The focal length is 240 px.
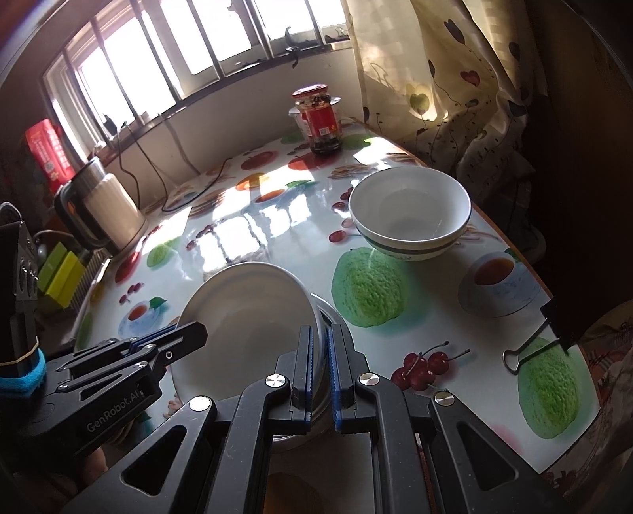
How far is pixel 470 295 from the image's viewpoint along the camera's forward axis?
18.4 centimetres

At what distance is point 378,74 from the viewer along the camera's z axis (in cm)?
41.2

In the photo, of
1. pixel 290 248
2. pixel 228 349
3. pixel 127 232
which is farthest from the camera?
pixel 127 232

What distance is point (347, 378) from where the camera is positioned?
3.04 inches

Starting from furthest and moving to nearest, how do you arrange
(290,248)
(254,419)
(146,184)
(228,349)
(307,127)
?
(146,184) → (307,127) → (290,248) → (228,349) → (254,419)

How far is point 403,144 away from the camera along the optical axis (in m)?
0.507

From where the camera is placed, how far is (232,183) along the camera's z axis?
0.469 metres

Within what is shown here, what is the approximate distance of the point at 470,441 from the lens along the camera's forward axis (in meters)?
0.045

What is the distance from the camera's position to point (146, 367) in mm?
87

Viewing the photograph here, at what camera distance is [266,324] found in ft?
0.499

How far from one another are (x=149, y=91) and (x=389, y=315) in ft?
2.615

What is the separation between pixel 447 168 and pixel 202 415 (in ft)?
1.895

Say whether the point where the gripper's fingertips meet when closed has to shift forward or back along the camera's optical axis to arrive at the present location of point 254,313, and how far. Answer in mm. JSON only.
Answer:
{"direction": "forward", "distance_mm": 28}

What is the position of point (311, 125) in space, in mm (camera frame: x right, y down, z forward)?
(-9, -256, 379)

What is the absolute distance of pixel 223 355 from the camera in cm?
15.6

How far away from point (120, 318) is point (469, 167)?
2.407 ft

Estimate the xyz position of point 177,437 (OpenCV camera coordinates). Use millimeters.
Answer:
(-40, 49, 49)

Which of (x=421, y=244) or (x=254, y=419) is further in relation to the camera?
(x=421, y=244)

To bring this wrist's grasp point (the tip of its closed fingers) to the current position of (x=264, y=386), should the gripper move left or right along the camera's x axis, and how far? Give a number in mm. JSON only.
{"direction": "left", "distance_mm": 18}

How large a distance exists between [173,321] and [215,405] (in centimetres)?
25.0

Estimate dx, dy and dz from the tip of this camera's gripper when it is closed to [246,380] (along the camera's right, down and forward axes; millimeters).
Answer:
(-48, 39, 17)

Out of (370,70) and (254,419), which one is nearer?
(254,419)

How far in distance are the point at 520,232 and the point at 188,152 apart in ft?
3.203

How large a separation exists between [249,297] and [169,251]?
30.5 cm

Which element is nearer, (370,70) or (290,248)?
(290,248)

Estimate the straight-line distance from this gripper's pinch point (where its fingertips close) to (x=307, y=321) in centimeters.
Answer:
1.1

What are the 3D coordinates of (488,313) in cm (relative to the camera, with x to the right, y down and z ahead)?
(14.7, 3.8, 16.8)
